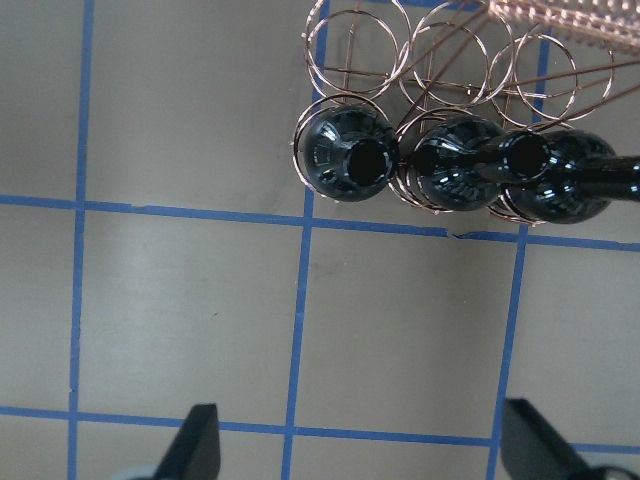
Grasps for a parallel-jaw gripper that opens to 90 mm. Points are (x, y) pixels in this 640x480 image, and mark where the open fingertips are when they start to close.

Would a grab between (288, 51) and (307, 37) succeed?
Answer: No

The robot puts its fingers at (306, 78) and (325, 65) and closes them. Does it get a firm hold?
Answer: Yes

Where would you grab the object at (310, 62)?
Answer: [[299, 71], [324, 59]]

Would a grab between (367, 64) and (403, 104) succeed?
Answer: Yes

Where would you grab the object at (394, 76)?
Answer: [[381, 70], [400, 88]]

